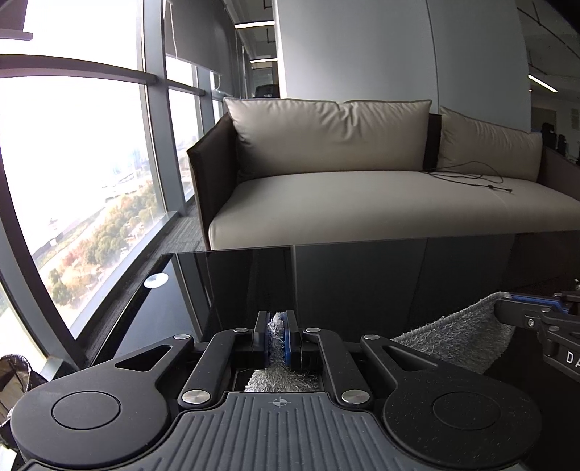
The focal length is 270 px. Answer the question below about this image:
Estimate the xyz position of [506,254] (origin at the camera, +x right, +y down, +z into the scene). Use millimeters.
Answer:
(406, 1, 348)

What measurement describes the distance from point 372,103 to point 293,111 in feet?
1.284

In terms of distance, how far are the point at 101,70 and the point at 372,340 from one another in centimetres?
165.6

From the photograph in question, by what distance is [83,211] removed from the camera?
107.3cm

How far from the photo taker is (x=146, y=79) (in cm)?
149.5

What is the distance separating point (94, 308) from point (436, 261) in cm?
125.3

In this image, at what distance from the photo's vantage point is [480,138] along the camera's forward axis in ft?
3.593

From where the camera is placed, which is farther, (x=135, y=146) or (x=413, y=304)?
(x=135, y=146)

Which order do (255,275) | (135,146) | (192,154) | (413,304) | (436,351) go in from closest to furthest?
(436,351) → (413,304) → (255,275) → (192,154) → (135,146)

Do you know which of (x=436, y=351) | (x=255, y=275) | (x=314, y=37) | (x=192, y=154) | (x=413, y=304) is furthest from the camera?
(x=314, y=37)

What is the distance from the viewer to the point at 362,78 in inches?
48.60

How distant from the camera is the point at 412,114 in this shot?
1055mm

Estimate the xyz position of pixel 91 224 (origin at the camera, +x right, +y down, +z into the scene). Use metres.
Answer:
(-0.942, -0.150, 1.136)

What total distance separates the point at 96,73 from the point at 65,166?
0.550 m

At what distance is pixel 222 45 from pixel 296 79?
10.847 feet

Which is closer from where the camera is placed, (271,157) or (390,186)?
(390,186)

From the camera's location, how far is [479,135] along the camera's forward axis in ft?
3.578

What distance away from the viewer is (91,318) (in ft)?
3.103

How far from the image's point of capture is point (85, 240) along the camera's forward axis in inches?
42.48

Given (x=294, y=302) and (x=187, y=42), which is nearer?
(x=294, y=302)

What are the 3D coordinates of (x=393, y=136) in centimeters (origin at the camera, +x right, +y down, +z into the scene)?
(53.7, -54.2, 108.2)

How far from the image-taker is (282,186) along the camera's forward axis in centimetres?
94.6

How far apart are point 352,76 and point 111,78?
1412 mm
